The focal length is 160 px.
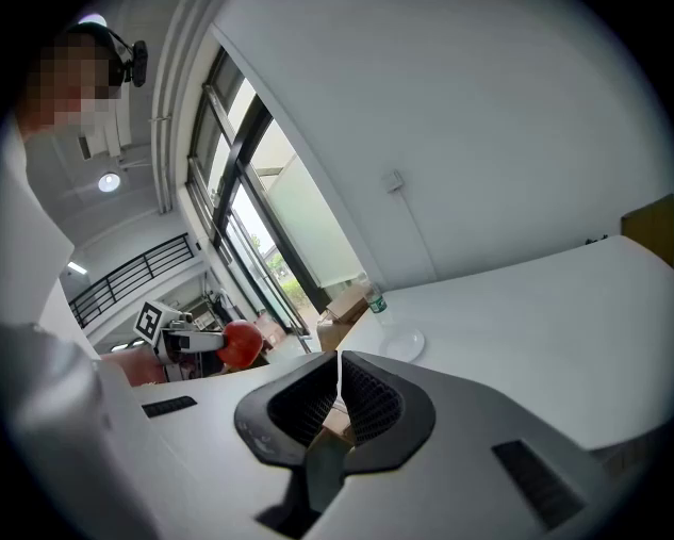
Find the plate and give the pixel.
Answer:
(401, 344)

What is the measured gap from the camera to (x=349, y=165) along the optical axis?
2.365 feet

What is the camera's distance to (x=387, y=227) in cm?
76.4

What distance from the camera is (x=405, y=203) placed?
0.667m

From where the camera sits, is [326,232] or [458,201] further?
[326,232]

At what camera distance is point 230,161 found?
1501 millimetres

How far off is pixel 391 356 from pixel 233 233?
2.828 m

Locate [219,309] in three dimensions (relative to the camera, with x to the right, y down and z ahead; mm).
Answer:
(-2441, 814, 2903)

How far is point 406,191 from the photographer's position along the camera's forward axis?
63.9 cm

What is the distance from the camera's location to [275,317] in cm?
279.3

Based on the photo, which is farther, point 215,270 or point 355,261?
point 215,270

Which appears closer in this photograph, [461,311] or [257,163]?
[461,311]

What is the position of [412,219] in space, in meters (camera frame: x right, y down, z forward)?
(0.344, -0.229, 0.679)

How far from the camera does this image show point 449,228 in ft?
1.969

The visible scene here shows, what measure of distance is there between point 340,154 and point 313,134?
0.217 metres

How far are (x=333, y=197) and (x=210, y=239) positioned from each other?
3657mm

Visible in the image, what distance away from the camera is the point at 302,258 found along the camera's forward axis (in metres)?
1.698

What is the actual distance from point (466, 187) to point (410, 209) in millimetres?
254
